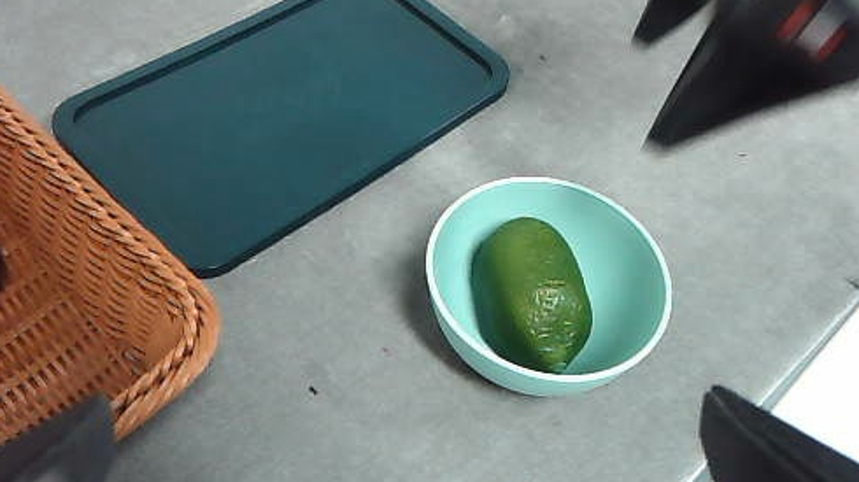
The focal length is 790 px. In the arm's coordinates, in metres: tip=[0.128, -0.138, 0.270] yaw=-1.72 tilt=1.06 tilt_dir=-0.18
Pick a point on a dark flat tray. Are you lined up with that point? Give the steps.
Dark flat tray: at (283, 118)
Spot straight below the gripper: below the image
Error right in the image ~ -0.068 m
Error up in the image ~ 0.320 m
Image right, in the arm's axes = (cos(yaw), sin(yaw)) = (cos(-1.72), sin(-1.72)) = (-0.149, -0.989)
Image up, in the arm's axes = (-sin(yaw), cos(yaw)) = (0.989, -0.149)
Move = error right * image right + error up * image up = -0.068 * (-0.149, -0.989) + 0.320 * (0.989, -0.149) = (0.327, 0.020) m
Goal = tip + move = (0.128, -0.138) + (0.327, 0.020) = (0.455, -0.118) m
Length of the move = sqrt(0.327**2 + 0.020**2) = 0.328 m
Lined up (within 0.02 m)? 0.328 >= 0.02, so no
